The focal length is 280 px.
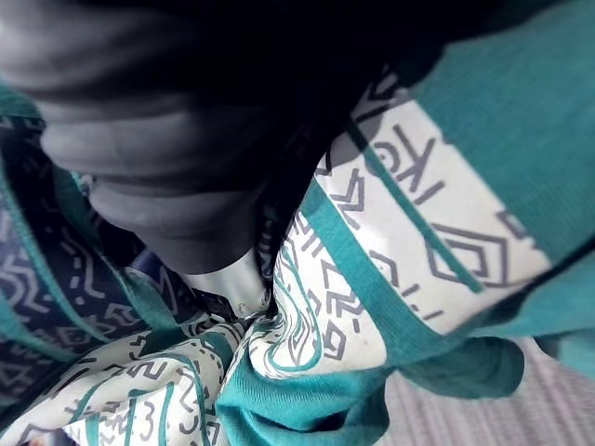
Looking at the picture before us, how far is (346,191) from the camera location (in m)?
0.050

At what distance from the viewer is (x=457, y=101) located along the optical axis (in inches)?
1.52

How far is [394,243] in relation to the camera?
1.86 inches

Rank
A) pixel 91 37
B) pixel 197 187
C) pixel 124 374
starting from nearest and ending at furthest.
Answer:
pixel 91 37, pixel 197 187, pixel 124 374

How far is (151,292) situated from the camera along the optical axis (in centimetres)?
7.3

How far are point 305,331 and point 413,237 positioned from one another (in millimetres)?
33

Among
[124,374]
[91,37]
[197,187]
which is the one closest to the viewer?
[91,37]

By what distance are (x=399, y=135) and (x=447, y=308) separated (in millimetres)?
29

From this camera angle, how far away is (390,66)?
4.3cm

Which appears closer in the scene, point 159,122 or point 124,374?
point 159,122

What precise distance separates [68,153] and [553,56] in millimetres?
71

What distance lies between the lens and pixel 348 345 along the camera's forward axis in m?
0.058

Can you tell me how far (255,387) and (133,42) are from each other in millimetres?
74

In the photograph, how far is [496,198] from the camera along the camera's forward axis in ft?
0.125

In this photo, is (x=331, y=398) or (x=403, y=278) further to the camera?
(x=331, y=398)

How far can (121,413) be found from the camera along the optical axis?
7.6 centimetres

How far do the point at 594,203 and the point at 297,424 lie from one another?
7.7 centimetres

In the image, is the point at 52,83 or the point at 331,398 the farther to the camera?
the point at 331,398

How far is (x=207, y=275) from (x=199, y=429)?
0.043 m

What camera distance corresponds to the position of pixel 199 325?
87mm

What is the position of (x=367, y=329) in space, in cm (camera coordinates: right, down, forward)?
(1.5, 1.9, 5.6)

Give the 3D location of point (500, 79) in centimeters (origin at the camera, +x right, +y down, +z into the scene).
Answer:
(2.7, -2.0, 3.6)

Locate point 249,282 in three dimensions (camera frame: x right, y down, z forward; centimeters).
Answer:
(-1.1, 1.2, 7.3)
